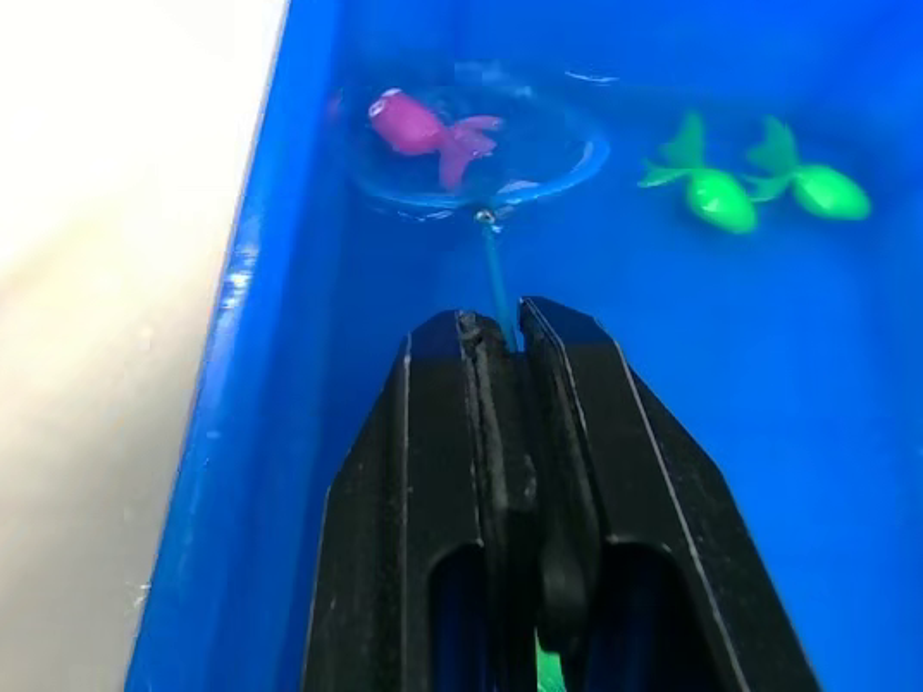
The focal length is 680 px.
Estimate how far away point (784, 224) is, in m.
0.214
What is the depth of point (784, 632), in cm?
5.4
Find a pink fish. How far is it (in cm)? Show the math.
Position in the image: (421, 129)
Edges: (370, 123), (481, 156)
Apparent span = sqrt((481 - 370)^2 + (156 - 123)^2) = 116 px
Actual span ≈ 3.3 cm
Distance from the camera = focal length * actual span / apparent span = 680 * 3.3 / 116 = 19.3 cm
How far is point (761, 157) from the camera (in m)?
0.218
